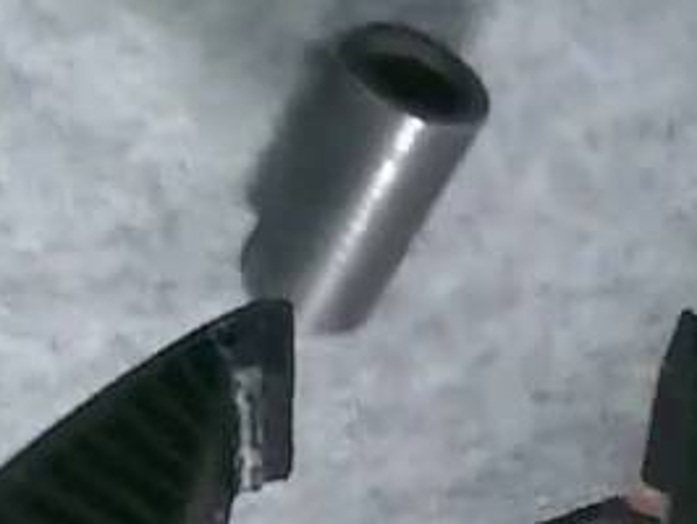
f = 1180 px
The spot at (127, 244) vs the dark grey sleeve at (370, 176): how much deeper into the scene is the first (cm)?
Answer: By about 2.1 centimeters.
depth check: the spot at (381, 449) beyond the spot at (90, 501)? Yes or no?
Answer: yes
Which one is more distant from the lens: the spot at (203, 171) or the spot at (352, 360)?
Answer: The spot at (352, 360) is farther.
